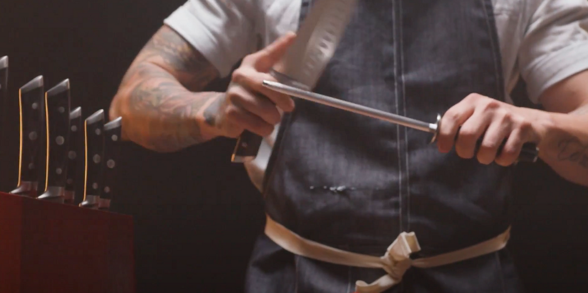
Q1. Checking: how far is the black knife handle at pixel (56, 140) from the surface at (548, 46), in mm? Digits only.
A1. 561

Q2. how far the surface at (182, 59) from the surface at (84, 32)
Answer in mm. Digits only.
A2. 138

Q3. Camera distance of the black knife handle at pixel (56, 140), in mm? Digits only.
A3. 944

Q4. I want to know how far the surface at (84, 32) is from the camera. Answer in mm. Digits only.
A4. 1119

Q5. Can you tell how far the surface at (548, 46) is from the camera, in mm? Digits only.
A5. 1034

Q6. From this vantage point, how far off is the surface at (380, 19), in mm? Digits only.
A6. 1049

